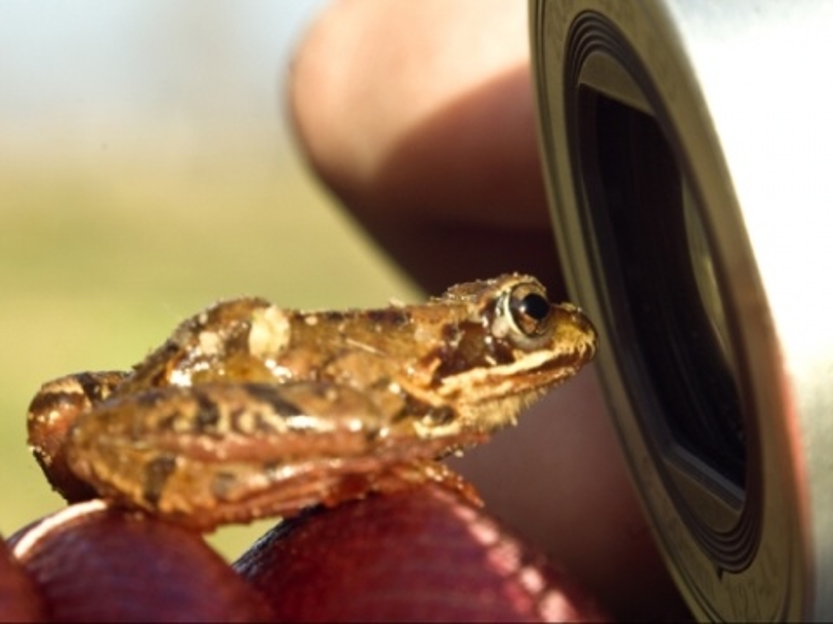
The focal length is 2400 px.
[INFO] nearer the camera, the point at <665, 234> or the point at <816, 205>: the point at <816, 205>
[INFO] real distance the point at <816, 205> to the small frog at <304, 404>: 24 mm
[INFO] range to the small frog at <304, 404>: 106 mm
